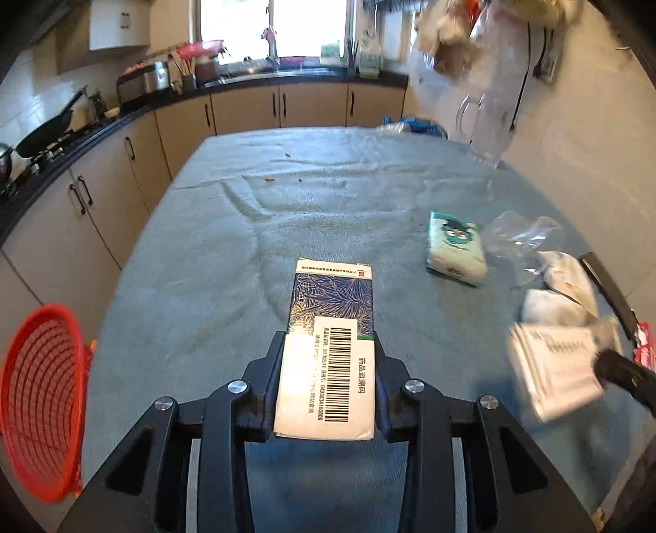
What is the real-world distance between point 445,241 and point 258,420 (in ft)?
0.65

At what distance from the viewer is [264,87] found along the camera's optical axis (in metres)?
1.04

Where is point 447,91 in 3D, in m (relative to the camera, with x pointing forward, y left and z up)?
(0.784, -0.526, 0.785)

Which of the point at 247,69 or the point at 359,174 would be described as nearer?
the point at 359,174

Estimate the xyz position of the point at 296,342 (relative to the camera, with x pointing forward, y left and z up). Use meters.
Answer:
(0.092, 0.011, -0.026)

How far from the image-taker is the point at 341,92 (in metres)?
1.11

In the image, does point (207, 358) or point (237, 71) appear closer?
point (207, 358)

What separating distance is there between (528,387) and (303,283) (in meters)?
0.11

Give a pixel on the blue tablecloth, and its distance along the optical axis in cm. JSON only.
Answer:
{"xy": [287, 213], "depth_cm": 24.9}

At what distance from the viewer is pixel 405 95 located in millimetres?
1144

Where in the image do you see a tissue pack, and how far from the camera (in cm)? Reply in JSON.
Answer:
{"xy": [455, 250], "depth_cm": 19.4}

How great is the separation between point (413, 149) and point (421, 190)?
0.569 ft

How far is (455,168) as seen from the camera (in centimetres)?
37.8

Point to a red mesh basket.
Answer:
(41, 402)

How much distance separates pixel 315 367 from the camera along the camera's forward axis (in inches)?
3.43

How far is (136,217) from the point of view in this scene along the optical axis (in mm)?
949

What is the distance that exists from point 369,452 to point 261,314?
11.3 centimetres

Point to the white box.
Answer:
(554,369)

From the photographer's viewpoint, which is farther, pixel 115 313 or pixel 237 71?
pixel 237 71

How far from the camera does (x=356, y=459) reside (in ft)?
0.35

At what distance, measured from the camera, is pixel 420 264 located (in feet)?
0.69
